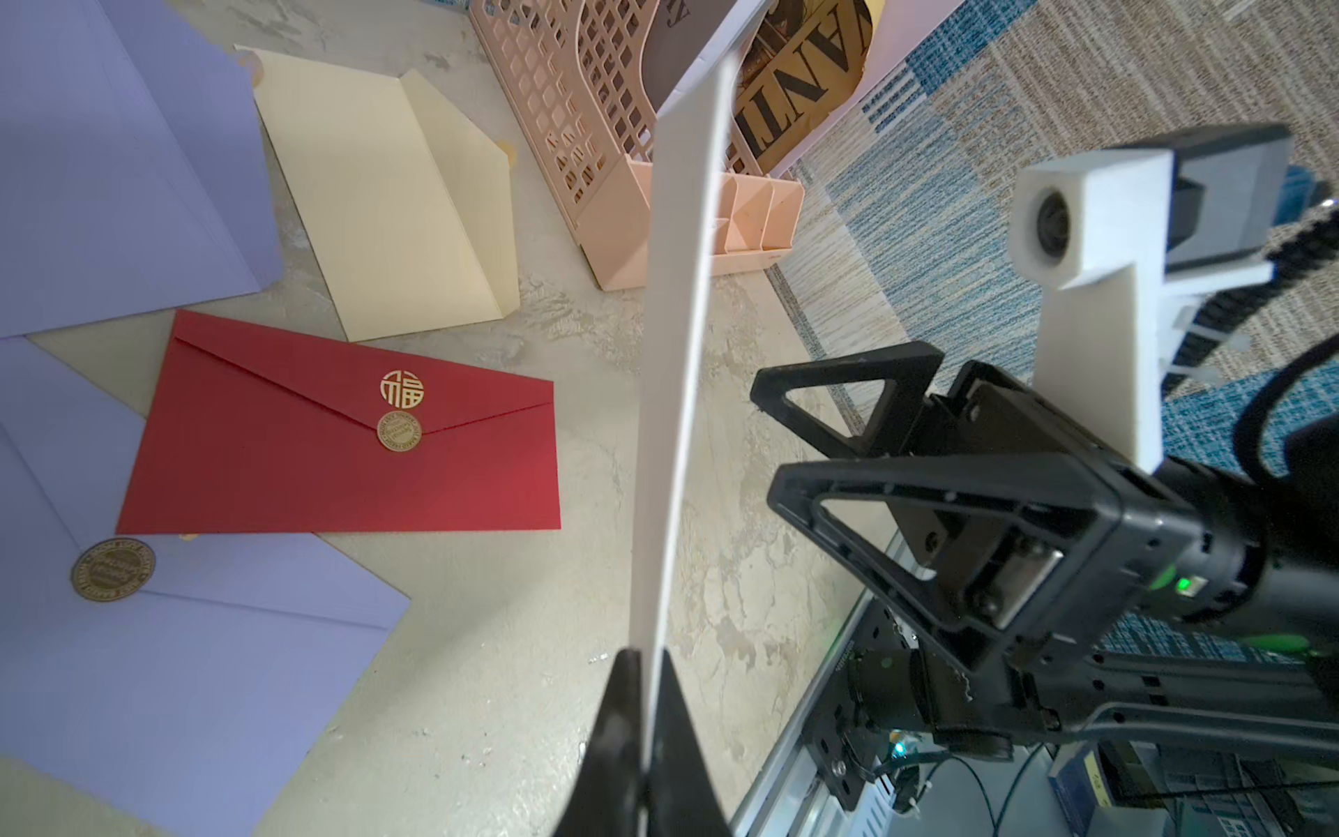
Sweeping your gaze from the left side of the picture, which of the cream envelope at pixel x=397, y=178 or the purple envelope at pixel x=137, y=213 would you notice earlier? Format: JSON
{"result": "the purple envelope"}

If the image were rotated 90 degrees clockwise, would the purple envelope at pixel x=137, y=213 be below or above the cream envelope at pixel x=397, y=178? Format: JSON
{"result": "above"}

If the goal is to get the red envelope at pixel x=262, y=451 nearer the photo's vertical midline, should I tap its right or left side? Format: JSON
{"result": "left"}

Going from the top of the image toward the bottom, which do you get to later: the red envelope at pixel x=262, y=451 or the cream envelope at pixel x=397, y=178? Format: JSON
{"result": "the red envelope"}

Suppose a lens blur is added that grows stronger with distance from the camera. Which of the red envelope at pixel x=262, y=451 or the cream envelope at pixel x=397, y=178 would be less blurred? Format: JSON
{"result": "the red envelope"}

